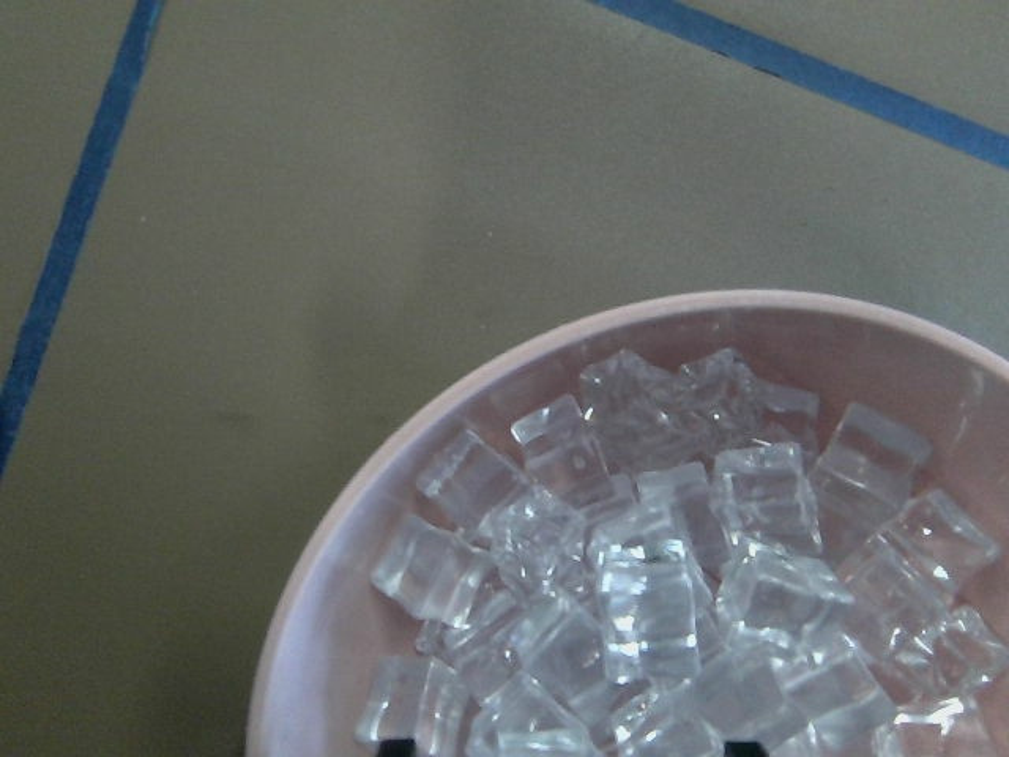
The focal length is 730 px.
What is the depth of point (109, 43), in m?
0.23
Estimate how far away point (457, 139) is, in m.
0.24
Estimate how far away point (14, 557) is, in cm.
24.4
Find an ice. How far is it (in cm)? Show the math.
Pixel: (418, 697)
Endpoints: (370, 695), (462, 715)
Apparent size = √((462 − 370)² + (715 − 695)²) = 94 px
Physical size ≈ 2.7 cm
Depth = focal length × physical size / apparent size = 730 × 2.7 / 94 = 21.0 cm
